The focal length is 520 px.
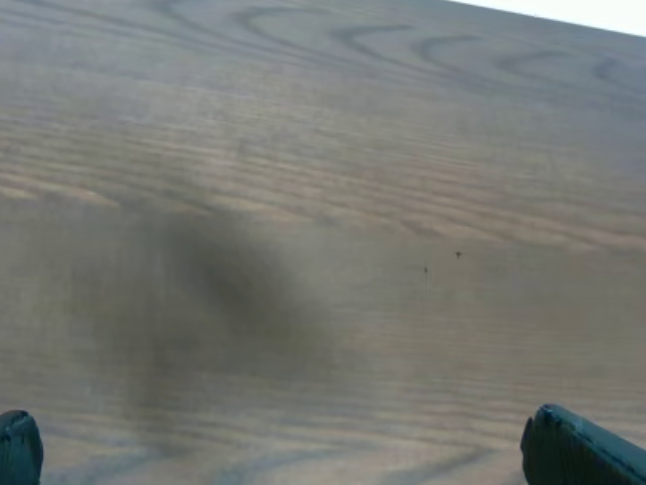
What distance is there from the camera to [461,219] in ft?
1.587

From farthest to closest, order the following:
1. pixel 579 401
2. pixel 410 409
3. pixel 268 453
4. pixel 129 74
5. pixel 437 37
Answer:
pixel 437 37, pixel 129 74, pixel 579 401, pixel 410 409, pixel 268 453

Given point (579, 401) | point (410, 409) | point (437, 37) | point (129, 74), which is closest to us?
point (410, 409)

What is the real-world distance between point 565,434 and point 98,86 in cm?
47.2

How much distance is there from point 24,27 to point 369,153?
34.4cm

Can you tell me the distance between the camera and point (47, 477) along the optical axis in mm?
296

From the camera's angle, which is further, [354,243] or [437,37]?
[437,37]

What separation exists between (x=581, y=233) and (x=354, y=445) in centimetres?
31.2

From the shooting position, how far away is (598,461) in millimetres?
78

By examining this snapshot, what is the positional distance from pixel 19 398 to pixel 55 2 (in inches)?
15.22

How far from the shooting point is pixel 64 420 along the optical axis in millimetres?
314

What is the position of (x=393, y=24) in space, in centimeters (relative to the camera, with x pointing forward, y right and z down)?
(60.5, 7.9, -24.9)

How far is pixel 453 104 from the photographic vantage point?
22.10 inches

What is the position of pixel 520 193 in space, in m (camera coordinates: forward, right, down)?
(0.520, 0.191, -0.047)

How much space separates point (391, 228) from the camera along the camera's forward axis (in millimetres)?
457

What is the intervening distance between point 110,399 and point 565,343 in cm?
36.0

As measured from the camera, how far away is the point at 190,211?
414 millimetres

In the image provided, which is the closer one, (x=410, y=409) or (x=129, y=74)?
(x=410, y=409)

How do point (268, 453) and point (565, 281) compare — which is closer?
point (268, 453)

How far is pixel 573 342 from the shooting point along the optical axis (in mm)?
447

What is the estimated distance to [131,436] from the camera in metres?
0.320

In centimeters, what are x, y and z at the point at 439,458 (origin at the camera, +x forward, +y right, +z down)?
(36.7, 8.1, 15.2)

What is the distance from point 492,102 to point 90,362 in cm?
47.7
